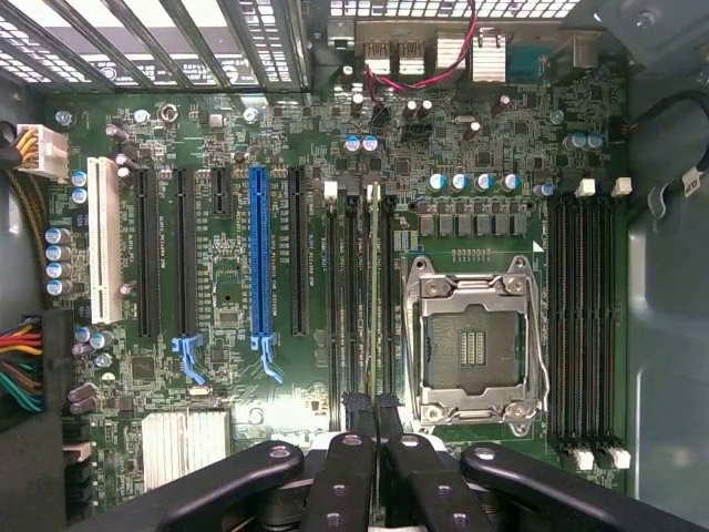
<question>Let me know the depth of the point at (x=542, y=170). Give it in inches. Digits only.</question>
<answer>9.6</answer>
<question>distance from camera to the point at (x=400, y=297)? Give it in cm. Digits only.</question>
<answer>24.2</answer>
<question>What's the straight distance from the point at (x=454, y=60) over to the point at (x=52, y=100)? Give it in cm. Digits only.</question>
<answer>21.4</answer>
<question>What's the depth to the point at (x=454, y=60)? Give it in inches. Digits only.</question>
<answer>8.4</answer>
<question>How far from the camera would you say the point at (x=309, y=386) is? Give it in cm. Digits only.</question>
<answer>24.3</answer>
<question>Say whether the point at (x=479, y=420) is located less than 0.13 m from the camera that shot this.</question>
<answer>no</answer>
